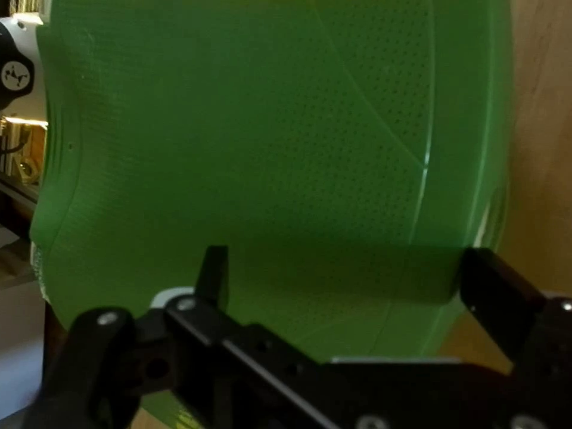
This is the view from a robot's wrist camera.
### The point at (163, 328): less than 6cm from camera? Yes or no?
no

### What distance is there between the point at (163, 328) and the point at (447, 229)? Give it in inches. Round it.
about 4in

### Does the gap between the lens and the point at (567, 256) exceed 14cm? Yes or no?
yes

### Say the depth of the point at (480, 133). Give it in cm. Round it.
about 15cm

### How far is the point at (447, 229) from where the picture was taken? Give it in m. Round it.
about 0.16m

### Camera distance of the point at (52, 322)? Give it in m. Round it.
about 2.24m

